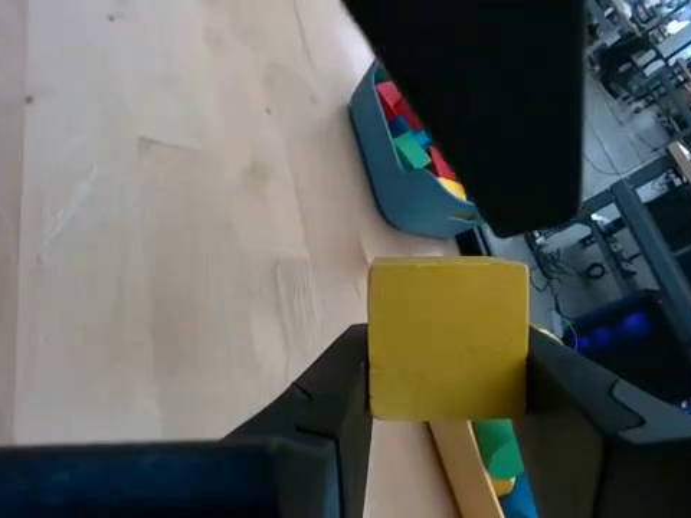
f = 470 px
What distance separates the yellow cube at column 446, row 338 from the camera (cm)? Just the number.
8.6
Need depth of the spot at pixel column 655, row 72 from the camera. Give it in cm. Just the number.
425.0
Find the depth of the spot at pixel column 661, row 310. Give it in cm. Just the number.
184.1
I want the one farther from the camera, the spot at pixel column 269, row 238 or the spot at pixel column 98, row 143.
spot at pixel column 269, row 238
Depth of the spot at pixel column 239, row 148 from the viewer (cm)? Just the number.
29.1
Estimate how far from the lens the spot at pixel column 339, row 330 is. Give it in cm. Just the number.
27.3
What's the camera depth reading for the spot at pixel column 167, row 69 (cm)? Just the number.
28.5
